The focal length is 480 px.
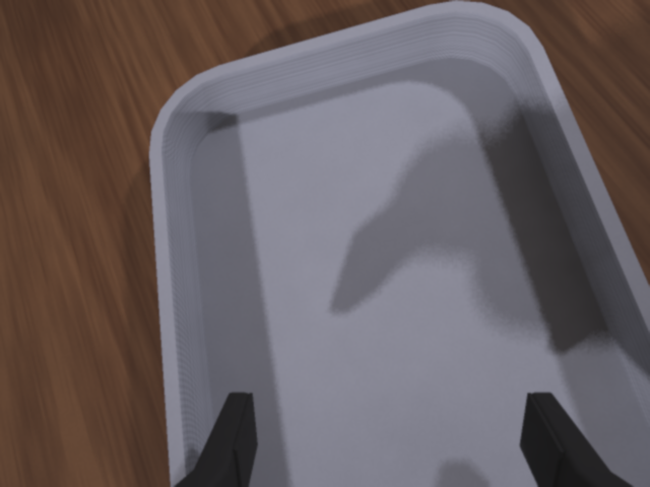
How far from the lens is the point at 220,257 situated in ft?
0.558

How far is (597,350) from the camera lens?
0.139m

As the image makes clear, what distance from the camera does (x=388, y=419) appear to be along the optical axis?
143 mm

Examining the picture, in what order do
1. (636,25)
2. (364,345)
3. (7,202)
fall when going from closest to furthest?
(364,345) < (636,25) < (7,202)

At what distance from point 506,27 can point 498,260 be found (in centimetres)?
7.5

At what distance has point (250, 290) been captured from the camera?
0.539ft

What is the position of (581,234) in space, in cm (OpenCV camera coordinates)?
(7.7, -0.3, 14.3)

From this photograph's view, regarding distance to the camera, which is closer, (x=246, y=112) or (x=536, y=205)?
(x=536, y=205)

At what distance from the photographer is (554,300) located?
0.146 meters

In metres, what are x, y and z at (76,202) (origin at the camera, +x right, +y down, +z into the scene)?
(-0.101, -0.017, 0.193)

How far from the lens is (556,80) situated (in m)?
0.144

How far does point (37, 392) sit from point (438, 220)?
15.4 cm

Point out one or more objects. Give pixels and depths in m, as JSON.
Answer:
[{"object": "tray", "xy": [394, 259], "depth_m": 0.159}]

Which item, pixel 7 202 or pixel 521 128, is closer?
pixel 521 128

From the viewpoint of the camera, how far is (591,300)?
5.65 inches

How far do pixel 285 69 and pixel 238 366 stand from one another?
105 millimetres

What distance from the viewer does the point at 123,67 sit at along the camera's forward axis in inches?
8.34
